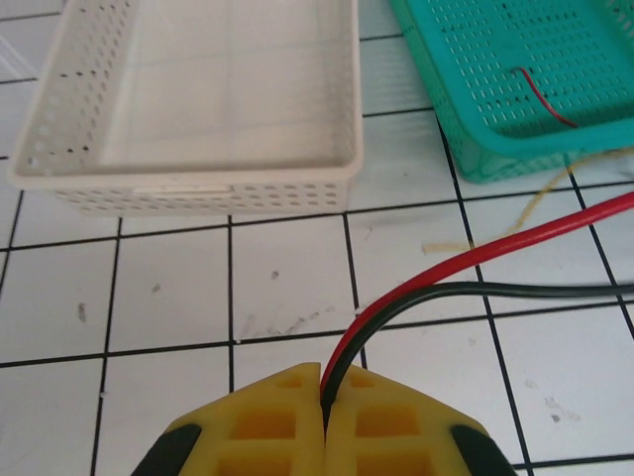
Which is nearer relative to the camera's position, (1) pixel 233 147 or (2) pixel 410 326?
(2) pixel 410 326

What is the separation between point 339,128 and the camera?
367 millimetres

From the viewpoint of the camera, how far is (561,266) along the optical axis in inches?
12.10

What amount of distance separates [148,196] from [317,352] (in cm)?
17.7

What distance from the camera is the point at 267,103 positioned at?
15.10 inches

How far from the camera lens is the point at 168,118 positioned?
385mm

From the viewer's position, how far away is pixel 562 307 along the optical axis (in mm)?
295

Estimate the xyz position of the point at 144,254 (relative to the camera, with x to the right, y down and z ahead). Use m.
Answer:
(-0.146, 0.012, 0.334)

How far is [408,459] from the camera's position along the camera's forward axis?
59 mm

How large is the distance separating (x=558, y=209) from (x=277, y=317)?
9.79 inches

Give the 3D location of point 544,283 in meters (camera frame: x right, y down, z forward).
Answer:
(0.179, 0.033, 0.303)

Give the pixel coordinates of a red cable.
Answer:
(466, 263)

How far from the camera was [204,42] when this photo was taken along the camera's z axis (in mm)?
421

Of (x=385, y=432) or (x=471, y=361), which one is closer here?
(x=385, y=432)

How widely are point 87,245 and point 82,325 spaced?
2.79 inches

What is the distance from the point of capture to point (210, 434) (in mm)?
62

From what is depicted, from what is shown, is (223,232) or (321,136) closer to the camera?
(223,232)

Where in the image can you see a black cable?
(515,289)

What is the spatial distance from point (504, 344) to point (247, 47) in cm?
37.5
